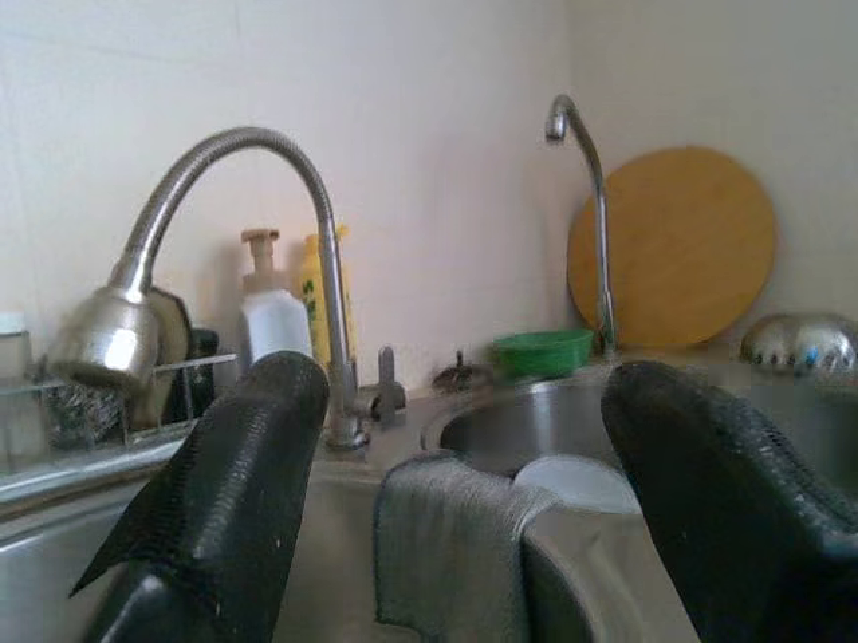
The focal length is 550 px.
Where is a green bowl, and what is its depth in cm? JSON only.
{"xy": [565, 354], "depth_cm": 66.4}
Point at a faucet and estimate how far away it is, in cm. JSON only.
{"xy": [565, 117], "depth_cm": 61.0}
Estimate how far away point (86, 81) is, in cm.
45.5
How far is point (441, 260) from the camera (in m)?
0.709
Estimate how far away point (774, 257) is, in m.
0.680
